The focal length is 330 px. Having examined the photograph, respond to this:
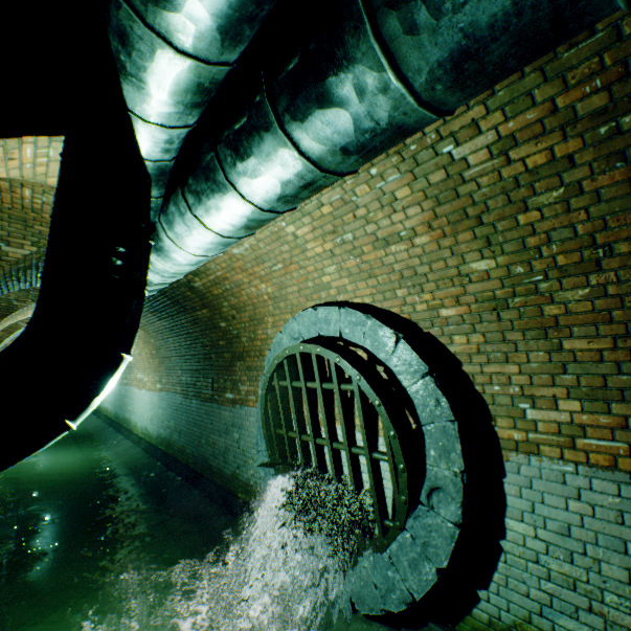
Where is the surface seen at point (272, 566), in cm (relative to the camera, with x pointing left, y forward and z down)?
(59, 450, 344)

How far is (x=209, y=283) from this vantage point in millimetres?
5844

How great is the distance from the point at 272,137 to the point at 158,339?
9673 millimetres

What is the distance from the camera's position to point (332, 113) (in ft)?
4.15

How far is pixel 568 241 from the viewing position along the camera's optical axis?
2.40 m

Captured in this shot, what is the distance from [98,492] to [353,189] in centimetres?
931

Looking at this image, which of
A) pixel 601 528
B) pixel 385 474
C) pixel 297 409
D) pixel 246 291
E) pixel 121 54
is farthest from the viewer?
pixel 246 291

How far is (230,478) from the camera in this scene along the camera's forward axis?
21.1ft

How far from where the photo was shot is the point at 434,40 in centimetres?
98

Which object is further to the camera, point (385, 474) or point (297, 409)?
point (297, 409)

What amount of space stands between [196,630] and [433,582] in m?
2.78

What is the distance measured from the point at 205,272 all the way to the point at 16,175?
2970mm

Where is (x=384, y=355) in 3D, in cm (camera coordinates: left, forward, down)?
(-73, 355, 43)

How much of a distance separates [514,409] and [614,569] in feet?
3.81

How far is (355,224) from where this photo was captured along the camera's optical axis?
3360mm

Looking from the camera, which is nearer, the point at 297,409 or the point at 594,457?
the point at 594,457

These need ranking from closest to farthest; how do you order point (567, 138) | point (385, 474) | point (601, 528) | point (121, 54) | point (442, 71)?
point (442, 71), point (121, 54), point (567, 138), point (601, 528), point (385, 474)

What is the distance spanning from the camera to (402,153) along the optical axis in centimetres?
260

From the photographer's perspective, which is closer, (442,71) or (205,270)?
(442,71)

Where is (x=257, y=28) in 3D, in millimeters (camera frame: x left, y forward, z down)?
(239, 1405, -1183)

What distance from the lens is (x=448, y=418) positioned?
302 centimetres

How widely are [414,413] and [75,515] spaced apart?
7506 millimetres

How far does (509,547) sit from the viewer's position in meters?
2.79
